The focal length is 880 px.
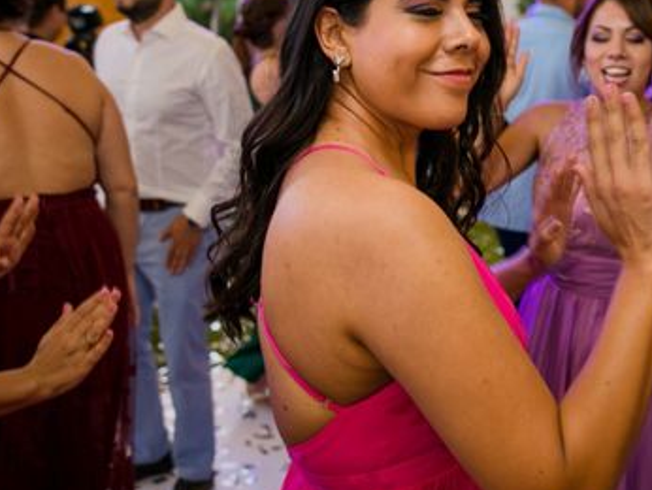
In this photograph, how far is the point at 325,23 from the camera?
50.3 inches

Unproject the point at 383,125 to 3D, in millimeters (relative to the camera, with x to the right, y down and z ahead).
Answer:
(86, -178, 1292)

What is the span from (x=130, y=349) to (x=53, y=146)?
0.67 meters

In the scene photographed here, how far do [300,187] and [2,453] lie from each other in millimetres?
1598

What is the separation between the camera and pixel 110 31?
142 inches

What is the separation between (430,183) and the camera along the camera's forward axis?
1.62m

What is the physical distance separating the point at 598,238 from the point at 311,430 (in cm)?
135

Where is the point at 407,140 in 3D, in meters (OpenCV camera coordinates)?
(0.13, -0.16, 1.36)

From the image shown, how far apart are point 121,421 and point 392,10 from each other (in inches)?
71.3

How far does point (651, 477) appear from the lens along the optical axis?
85.9 inches

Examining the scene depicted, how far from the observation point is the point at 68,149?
2.54 meters

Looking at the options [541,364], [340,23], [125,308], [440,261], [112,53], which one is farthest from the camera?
[112,53]

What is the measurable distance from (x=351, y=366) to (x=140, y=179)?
2.48 m

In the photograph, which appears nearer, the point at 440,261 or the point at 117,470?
the point at 440,261

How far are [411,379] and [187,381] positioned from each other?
246 cm

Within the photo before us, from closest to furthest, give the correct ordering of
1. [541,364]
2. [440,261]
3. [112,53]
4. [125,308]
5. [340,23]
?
[440,261], [340,23], [541,364], [125,308], [112,53]

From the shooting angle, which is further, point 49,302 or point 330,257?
point 49,302

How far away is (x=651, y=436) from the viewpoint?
2.19 m

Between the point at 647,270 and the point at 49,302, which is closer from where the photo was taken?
the point at 647,270

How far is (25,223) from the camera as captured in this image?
2.07 m

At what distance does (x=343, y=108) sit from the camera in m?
1.29

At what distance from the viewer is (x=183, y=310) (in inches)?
132

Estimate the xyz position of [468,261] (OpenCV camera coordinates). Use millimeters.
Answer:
(163, 18, 991)
